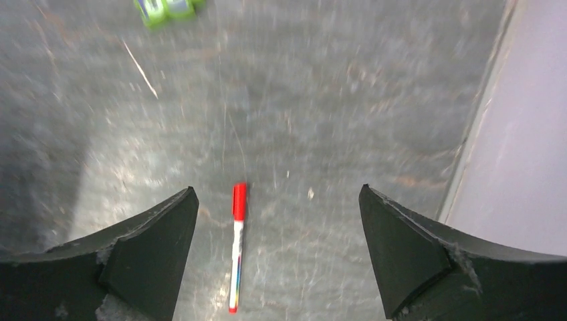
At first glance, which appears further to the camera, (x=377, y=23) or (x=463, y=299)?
(x=377, y=23)

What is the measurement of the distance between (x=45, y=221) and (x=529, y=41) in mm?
591

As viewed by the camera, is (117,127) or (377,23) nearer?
(117,127)

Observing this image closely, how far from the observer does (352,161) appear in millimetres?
332

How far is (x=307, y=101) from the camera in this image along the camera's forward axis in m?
0.328

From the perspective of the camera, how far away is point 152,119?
0.313 meters

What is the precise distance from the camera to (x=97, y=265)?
2.61 inches

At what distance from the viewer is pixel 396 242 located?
0.329ft

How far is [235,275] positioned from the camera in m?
0.317

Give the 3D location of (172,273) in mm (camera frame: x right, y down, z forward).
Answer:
(-43, 44, 113)

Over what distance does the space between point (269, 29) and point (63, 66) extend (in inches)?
8.87

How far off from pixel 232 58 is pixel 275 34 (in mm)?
56

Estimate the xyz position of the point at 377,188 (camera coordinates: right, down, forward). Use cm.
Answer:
(11.1, 3.2, 33.5)

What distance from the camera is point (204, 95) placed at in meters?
0.318

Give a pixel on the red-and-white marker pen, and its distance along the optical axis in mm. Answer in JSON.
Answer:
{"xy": [236, 247], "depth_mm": 318}

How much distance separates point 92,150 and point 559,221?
0.452m

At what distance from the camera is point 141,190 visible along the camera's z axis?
0.312 m

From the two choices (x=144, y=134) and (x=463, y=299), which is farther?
(x=144, y=134)
